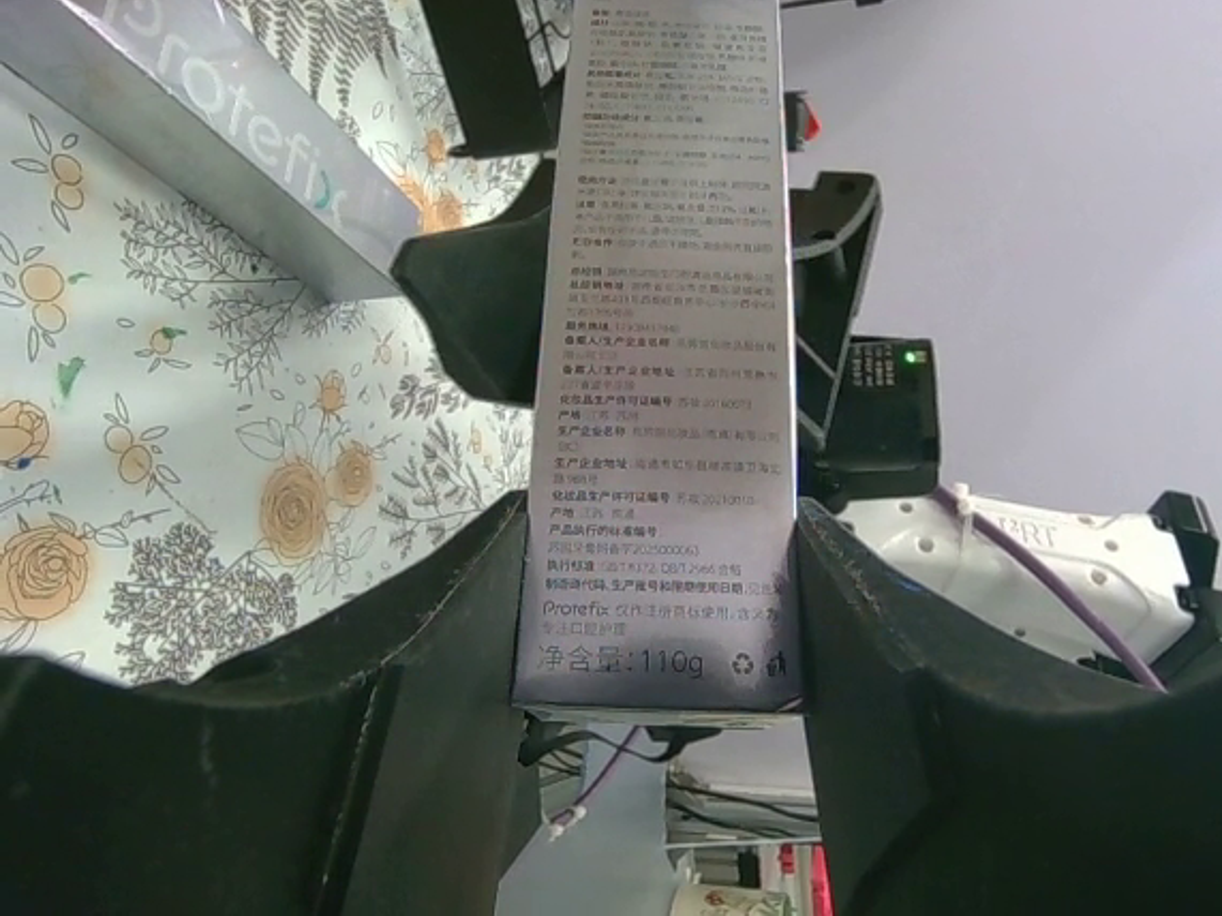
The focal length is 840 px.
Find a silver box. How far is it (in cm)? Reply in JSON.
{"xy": [112, 28], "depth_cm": 22.3}
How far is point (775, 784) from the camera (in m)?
0.83
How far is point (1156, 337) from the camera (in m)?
0.72
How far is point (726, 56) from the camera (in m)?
0.16
